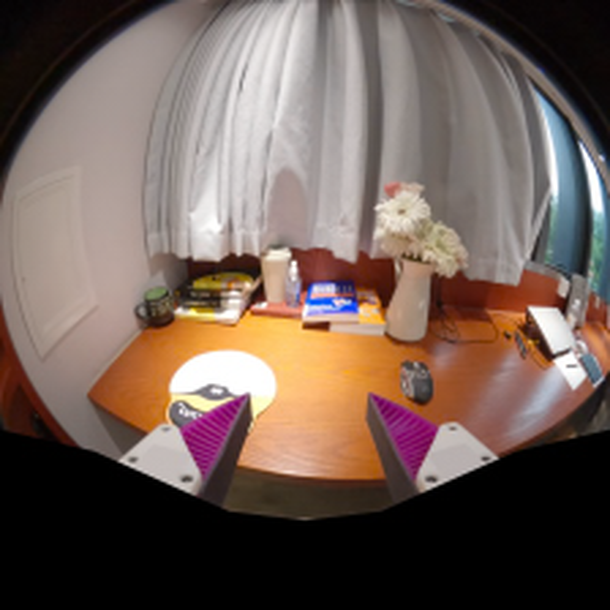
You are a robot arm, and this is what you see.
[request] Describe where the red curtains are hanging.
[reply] The curtains hanging behind the desk are light grey, not red.
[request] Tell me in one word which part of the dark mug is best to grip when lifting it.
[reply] Handle
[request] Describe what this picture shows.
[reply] A two-jawed gripper faces a wooden desk holding a mug, books, bottles, a vase of flowers, a computer mouse and a round mat, with grey curtains behind it.
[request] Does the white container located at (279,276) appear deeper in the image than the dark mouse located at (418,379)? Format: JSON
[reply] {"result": true}
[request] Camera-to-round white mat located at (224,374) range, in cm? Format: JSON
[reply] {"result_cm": 47.8}
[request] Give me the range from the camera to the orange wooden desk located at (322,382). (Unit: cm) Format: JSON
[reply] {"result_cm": 47.2}
